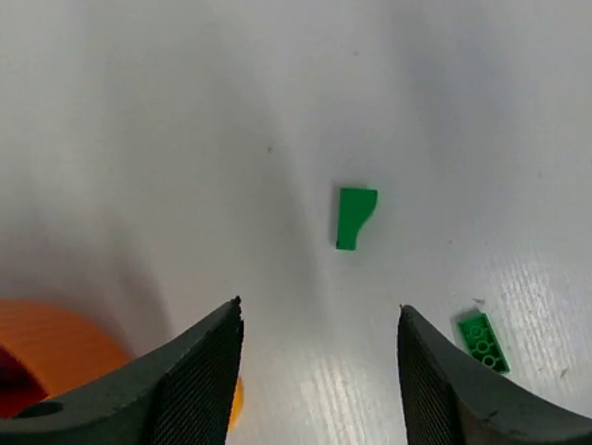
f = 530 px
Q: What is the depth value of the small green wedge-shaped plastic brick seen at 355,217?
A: About 266 millimetres
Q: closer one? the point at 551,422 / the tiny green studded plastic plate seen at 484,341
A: The point at 551,422
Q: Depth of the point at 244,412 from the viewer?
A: About 286 millimetres
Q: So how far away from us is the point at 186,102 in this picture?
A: About 296 millimetres
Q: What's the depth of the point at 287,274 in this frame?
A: About 285 millimetres
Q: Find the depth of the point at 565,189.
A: About 263 millimetres
